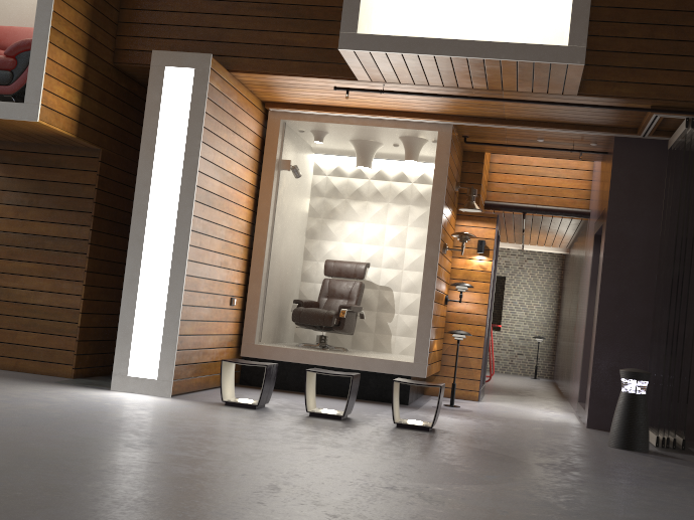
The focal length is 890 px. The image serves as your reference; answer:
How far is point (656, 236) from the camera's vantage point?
29.6 feet

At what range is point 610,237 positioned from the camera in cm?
911

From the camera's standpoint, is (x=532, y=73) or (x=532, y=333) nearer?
(x=532, y=73)

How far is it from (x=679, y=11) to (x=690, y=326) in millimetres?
2808

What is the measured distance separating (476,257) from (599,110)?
121 inches

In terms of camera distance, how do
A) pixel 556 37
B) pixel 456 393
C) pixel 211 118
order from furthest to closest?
pixel 456 393 > pixel 556 37 > pixel 211 118

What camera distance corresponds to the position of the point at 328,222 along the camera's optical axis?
1128cm

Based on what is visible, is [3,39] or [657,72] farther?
[3,39]

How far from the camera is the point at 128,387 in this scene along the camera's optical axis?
798 cm

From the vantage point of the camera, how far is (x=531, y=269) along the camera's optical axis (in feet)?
60.7

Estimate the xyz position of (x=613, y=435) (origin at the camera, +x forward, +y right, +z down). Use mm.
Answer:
(7600, 2308, 1516)

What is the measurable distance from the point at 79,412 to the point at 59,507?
9.30ft

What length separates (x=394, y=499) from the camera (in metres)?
4.48

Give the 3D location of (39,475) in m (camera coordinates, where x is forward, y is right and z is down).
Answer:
(4.23, -1.44, 1.01)

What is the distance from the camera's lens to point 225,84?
8.48 meters

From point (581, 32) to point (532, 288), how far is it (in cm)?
1185

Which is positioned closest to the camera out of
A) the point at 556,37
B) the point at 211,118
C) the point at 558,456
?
the point at 558,456

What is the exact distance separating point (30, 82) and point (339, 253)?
463 cm

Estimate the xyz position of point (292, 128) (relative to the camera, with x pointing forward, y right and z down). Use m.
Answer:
(10.15, -0.61, -1.49)

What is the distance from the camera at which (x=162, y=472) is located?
4589 millimetres

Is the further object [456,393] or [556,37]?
[456,393]

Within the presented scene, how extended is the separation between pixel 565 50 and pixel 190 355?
14.0 ft

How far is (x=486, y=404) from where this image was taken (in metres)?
10.5
